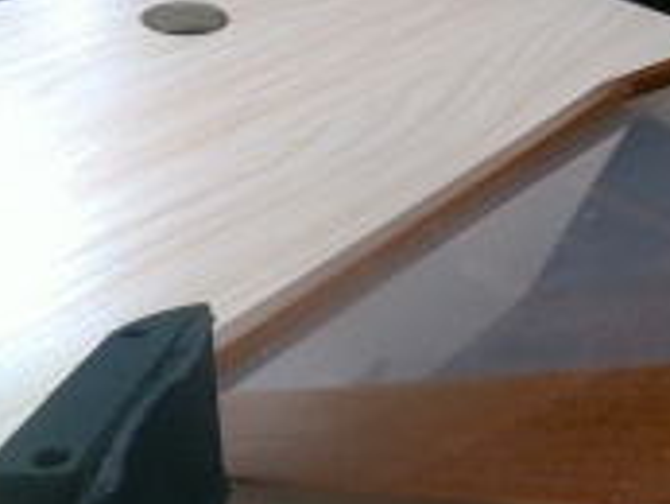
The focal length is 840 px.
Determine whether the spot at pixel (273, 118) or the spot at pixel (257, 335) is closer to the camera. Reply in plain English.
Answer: Checking the spot at pixel (273, 118) against the spot at pixel (257, 335), the one with less depth is the spot at pixel (257, 335).
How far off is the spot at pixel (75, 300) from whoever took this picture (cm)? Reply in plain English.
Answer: The spot at pixel (75, 300) has a depth from the camera of 30.5 centimetres.
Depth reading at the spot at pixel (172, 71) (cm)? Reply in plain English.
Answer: From where the picture was taken, the spot at pixel (172, 71) is about 44.9 centimetres away.
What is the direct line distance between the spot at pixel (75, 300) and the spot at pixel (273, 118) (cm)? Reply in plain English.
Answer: A string stretched from the spot at pixel (75, 300) to the spot at pixel (273, 118) would measure 15.2 centimetres.
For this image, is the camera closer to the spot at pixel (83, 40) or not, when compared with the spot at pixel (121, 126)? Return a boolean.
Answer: false
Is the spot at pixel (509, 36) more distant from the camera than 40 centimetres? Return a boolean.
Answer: true
